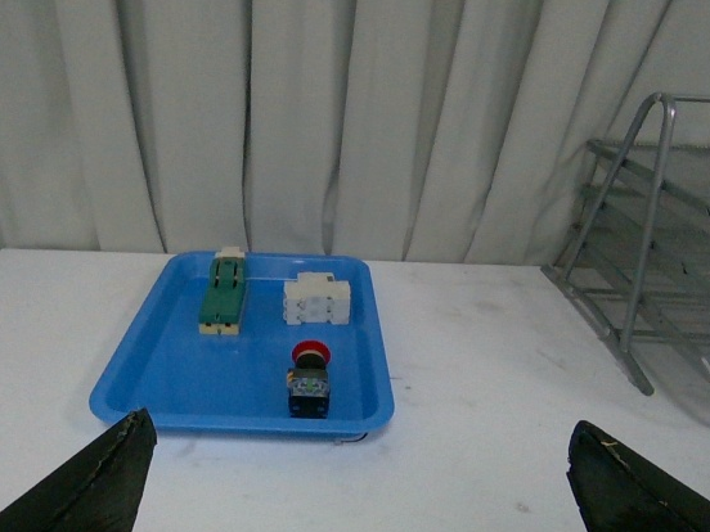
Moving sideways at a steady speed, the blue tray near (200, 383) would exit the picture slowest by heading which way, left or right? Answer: Right
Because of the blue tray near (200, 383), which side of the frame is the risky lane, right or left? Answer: Left
